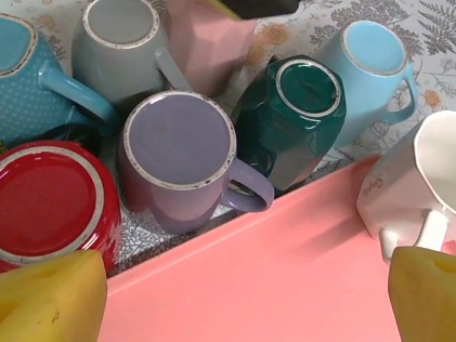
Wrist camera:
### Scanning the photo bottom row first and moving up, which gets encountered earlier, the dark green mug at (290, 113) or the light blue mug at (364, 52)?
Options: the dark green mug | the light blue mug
the dark green mug

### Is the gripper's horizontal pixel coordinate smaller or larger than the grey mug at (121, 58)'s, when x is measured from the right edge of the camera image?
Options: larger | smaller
smaller

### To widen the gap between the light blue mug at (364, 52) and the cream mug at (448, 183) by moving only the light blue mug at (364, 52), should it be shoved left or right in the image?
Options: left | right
left

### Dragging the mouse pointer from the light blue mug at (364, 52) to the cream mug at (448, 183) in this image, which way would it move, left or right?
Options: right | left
right

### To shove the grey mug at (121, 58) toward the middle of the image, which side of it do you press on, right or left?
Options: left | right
left

